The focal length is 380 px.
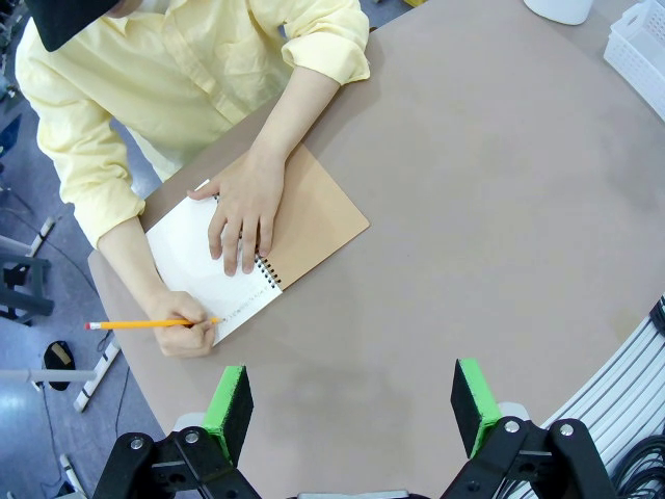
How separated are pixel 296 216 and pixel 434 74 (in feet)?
0.97

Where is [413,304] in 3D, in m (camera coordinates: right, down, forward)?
(0.098, 0.060, 0.442)

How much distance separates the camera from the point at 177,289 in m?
0.51

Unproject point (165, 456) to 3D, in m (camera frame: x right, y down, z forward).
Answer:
(-0.046, 0.057, 0.088)

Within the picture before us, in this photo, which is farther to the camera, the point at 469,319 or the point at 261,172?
the point at 261,172

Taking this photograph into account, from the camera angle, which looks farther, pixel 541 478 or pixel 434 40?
pixel 434 40

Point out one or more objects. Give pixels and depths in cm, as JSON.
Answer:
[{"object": "table", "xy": [468, 208], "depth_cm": 45.2}, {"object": "open notebook", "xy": [317, 218], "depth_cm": 48.8}, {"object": "pencil", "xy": [145, 323], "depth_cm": 41.7}]

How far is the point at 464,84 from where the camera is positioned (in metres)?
0.49

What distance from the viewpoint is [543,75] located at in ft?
1.54

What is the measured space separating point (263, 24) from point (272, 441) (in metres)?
0.60

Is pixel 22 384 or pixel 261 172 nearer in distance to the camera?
pixel 261 172

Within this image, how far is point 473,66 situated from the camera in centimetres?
49.4

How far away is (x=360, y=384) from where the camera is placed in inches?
17.10

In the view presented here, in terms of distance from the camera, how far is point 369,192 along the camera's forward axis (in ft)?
1.58

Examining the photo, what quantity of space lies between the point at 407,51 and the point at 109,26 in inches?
17.33

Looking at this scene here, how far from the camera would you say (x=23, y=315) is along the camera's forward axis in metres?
1.57

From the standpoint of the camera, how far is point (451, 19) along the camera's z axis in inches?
20.52

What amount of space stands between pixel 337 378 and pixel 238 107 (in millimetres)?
458
